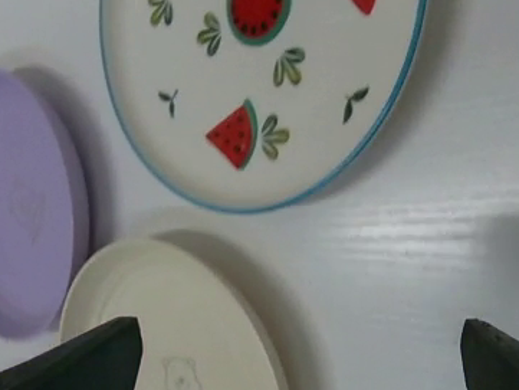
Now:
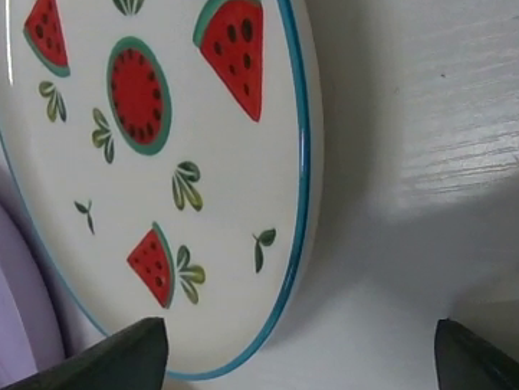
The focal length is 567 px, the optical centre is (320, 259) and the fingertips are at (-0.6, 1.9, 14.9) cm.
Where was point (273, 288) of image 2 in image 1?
[357, 134]
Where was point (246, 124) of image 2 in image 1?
[358, 17]
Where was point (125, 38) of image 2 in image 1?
out of view
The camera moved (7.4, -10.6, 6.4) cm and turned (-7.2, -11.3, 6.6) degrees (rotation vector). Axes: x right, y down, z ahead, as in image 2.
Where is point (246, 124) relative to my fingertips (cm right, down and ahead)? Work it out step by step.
In image 1: (358, 17)
Lens distortion: small
Without the rotation = (358, 17) rotated by (7.2, 11.3, -6.6) degrees = (444, -91)
Disparity in y = -91 - 124 = -215 px
Pixels from centre = -91 - 259 = -350 px
Depth = (focal length * move down - pixels from centre * move ahead) / disparity = (567 * (-10.6) - (-350) * 6.4) / (-215) = (-6010.2 - (-2240)) / (-215) = -3770.2 / (-215) = 17.5 cm
Right of the camera = (x - centre x) * depth / focal length = (246 - 320) * 17.5 / 567 = -2.3 cm
Down from the camera = (y - centre y) * depth / focal length = (124 - 259) * 17.5 / 567 = -4.2 cm
Offset = (right, down, depth) - fingertips = (-2.3, -4.2, 17.5) - (-0.6, 1.9, 14.9) = (-1.7, -6.1, 2.6) cm
Between the fingers? no
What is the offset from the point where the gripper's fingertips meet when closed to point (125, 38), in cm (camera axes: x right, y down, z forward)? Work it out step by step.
In image 1: out of view, so can't triangulate
Depth by eye ≈ 20.2 cm
Right of the camera = (x - centre x) * depth / focal length = (125 - 320) * 20.2 / 567 = -6.9 cm
Down from the camera = (y - centre y) * depth / focal length = (38 - 259) * 20.2 / 567 = -7.9 cm
Offset = (right, down, depth) - fingertips = (-6.9, -7.9, 20.2) - (-0.6, 1.9, 14.9) = (-6.3, -9.8, 5.3) cm
Between the fingers? no
